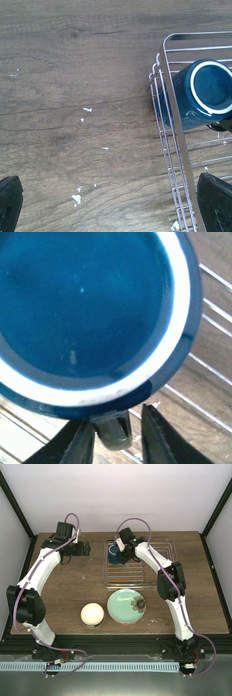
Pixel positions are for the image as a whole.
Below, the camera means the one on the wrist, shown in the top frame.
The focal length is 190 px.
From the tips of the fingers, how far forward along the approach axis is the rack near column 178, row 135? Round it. about 12 cm
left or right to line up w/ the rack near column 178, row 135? right
